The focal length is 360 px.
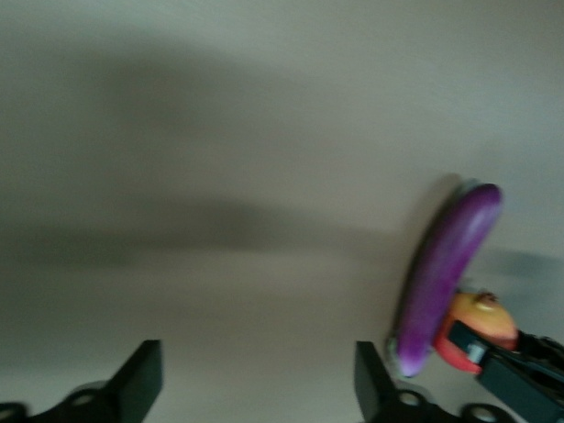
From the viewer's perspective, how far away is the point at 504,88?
286 mm

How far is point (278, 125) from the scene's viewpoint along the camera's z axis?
9.45 inches

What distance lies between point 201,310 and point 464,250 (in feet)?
0.743

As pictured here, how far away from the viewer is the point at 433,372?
449mm

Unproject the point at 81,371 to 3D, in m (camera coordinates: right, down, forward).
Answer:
(-0.159, 0.127, 0.277)

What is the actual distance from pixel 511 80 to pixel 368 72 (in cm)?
13.2

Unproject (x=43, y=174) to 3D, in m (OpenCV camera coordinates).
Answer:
(-0.140, -0.022, 0.208)

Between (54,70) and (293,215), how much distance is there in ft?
0.574

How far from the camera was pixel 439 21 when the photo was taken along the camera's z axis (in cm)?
24.3

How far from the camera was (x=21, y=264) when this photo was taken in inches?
8.93

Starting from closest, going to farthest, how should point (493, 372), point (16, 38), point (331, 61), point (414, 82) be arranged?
point (16, 38) < point (331, 61) < point (414, 82) < point (493, 372)

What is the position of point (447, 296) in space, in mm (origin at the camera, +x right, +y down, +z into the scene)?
(152, 79, 325)

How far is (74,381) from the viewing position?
0.279 metres

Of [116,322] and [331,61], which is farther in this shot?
[116,322]

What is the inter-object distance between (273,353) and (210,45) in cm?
27.0

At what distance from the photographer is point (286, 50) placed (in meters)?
0.220

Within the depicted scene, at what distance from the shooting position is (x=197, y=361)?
0.311 m

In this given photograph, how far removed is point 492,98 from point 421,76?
75mm

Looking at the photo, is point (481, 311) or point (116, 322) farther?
point (481, 311)

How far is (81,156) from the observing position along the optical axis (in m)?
0.210

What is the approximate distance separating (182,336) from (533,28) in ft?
1.202

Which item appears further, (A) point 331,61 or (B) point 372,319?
(B) point 372,319

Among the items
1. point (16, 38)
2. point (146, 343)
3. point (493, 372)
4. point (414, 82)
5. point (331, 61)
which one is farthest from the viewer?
point (493, 372)
